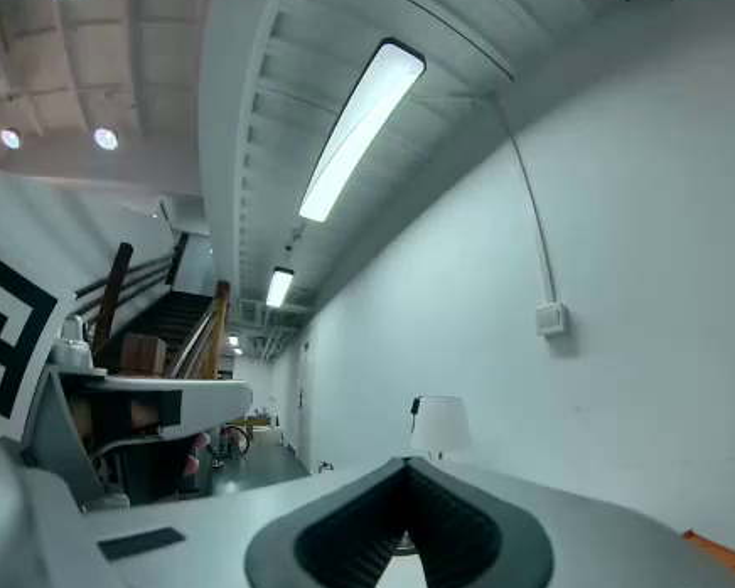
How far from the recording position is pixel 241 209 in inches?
85.70

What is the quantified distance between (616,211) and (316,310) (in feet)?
11.082

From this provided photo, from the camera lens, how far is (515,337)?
0.760m

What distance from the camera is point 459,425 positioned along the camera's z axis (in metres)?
0.690

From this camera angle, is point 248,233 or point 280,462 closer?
point 248,233

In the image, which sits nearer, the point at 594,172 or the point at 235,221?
the point at 594,172

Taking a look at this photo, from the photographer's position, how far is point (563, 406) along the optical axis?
21.32 inches

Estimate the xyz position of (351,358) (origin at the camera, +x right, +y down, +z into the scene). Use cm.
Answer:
(-14.0, 52.8, 206.8)

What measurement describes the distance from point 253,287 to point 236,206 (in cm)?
194.6

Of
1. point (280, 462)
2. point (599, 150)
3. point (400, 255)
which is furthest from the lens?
point (280, 462)

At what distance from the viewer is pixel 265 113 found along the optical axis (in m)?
1.368

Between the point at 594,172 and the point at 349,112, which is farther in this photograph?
the point at 349,112

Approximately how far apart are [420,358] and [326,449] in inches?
68.14

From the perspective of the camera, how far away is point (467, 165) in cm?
120.5

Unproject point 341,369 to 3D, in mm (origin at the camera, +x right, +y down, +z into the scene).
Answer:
(-246, 680, 2236)

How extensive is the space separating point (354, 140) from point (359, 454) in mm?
1918

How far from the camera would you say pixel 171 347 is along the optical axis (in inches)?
135.25

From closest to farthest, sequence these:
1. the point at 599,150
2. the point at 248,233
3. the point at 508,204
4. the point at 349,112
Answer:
the point at 599,150 < the point at 508,204 < the point at 349,112 < the point at 248,233

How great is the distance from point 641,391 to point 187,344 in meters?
2.377

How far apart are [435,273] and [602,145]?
2.924 ft

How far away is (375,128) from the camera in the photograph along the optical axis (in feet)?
3.568

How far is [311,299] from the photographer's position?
12.602 feet

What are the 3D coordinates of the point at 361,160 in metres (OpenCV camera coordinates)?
(-0.057, -0.908, 1.676)
